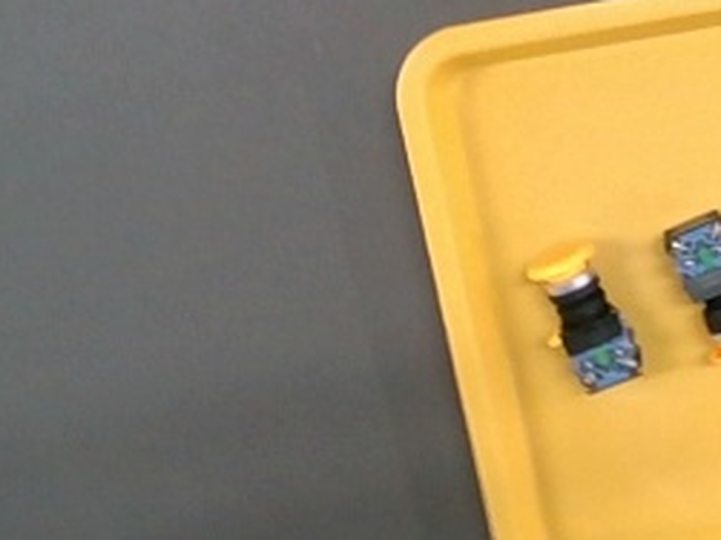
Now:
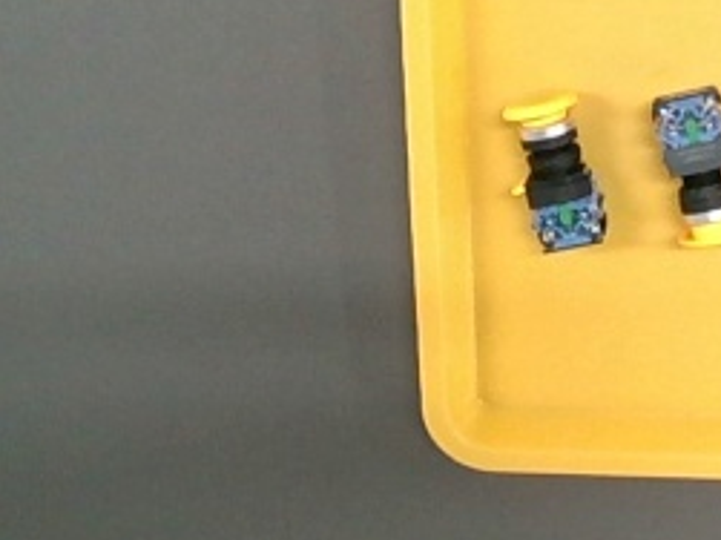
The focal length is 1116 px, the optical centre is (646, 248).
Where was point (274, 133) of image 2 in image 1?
[314, 328]
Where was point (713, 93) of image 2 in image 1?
[718, 217]
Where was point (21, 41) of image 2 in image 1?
[62, 287]
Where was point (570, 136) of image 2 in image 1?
[593, 283]
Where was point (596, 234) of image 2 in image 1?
[633, 368]
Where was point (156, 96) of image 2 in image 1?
[197, 314]
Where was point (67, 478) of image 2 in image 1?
out of view
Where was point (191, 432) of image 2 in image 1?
out of view
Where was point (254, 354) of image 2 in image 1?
[328, 537]
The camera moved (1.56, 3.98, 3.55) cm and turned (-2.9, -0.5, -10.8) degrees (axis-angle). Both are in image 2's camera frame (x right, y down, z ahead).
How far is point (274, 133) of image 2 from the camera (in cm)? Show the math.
Match in image 1: (314, 328)
Lens distortion: small
With the camera's turn undone = (314, 328) rotated by (2.9, 0.5, 10.8) degrees = (321, 209)
Disparity in y = 209 - 133 = 76 px
Pixels from centre = 209 - 248 = -39 px
Depth = (focal length * move down - pixels from centre * move ahead) / disparity = (1116 * 3.98 - (-39) * 3.55) / 76 = (4441.68 - (-138.45)) / 76 = 4580.13 / 76 = 60.3 cm
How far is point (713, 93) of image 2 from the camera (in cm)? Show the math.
Match in image 1: (718, 217)
Lens distortion: small
With the camera's turn undone = (718, 217) rotated by (2.9, 0.5, 10.8) degrees = (738, 176)
Disparity in y = 176 - 93 = 83 px
Pixels from centre = 176 - 248 = -72 px
Depth = (focal length * move down - pixels from centre * move ahead) / disparity = (1116 * 3.98 - (-72) * 3.55) / 83 = (4441.68 - (-255.6)) / 83 = 4697.28 / 83 = 56.6 cm
